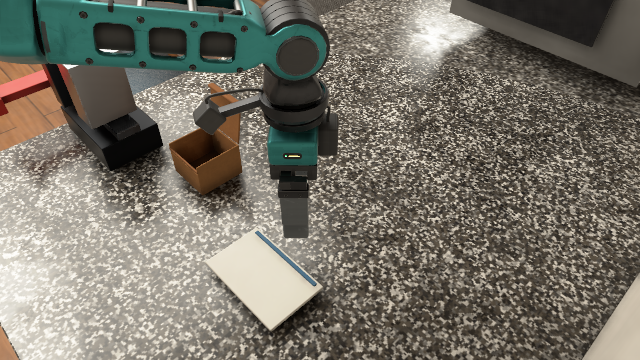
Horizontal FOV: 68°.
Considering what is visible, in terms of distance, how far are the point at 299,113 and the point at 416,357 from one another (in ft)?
1.087

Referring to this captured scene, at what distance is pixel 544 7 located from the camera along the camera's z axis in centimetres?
94.2

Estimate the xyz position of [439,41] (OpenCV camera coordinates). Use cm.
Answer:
(28.3, -32.8, 112.7)

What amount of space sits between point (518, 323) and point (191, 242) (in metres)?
0.457

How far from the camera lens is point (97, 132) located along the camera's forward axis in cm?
78.8

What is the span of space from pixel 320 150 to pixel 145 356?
1.069 ft

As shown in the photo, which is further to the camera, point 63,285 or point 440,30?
point 440,30

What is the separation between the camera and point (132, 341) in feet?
1.910

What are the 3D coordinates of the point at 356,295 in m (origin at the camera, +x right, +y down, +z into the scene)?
(0.049, 0.154, 0.633)

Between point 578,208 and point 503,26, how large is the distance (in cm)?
48.0

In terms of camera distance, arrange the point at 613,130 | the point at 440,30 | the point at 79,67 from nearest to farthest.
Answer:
the point at 79,67, the point at 613,130, the point at 440,30

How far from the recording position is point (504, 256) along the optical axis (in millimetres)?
682

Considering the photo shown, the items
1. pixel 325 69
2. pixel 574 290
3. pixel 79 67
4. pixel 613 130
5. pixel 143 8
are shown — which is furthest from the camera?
pixel 325 69

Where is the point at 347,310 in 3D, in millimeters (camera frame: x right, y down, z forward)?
(36, 169, 617)

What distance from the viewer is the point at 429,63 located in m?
1.056

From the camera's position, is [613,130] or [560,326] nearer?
[560,326]

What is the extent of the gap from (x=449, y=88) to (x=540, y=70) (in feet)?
0.745

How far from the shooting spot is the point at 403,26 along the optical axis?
1179mm

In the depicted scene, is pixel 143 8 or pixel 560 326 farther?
pixel 560 326

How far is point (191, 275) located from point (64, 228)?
8.61 inches

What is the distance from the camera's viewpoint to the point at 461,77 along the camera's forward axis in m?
1.017

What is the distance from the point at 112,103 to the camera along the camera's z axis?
0.763 m

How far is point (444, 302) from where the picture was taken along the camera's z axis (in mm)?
627
